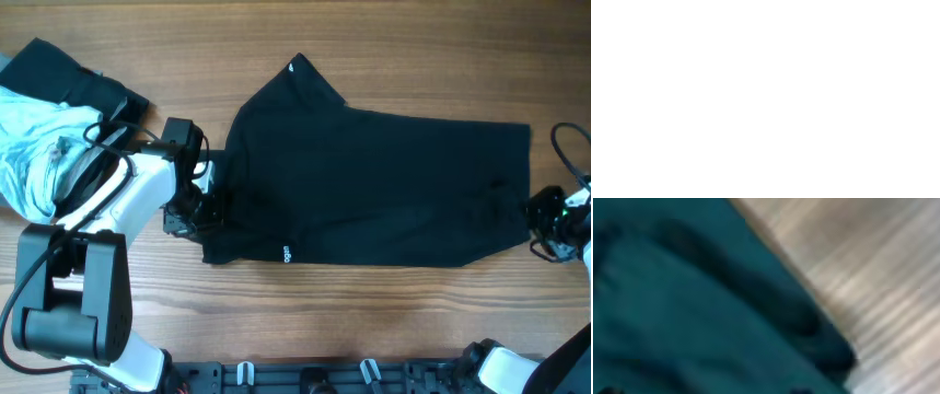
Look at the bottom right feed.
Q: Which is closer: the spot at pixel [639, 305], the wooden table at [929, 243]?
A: the wooden table at [929, 243]
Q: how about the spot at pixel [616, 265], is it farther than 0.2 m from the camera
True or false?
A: false
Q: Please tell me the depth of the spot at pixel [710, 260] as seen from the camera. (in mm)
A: 151 mm
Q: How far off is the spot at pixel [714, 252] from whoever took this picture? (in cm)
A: 15.0 cm
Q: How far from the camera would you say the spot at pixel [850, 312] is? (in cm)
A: 14.6 cm
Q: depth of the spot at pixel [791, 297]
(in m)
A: 0.148 m
